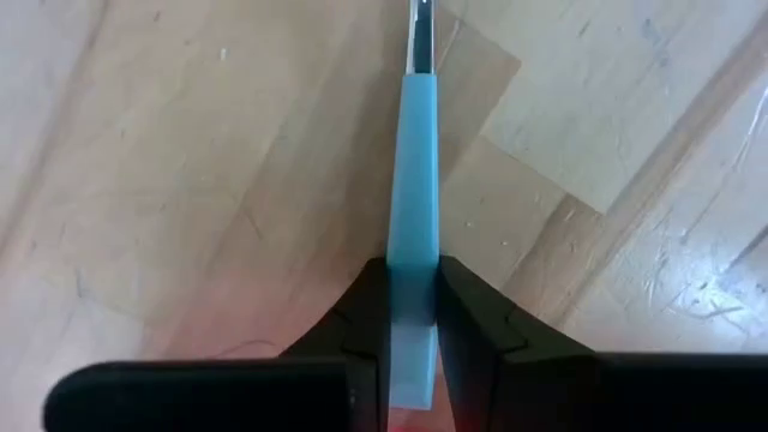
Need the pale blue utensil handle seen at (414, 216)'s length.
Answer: The overall length of the pale blue utensil handle seen at (414, 216) works out to 9 cm.
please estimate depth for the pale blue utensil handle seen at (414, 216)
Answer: The distance from the camera to the pale blue utensil handle seen at (414, 216) is 9 cm.
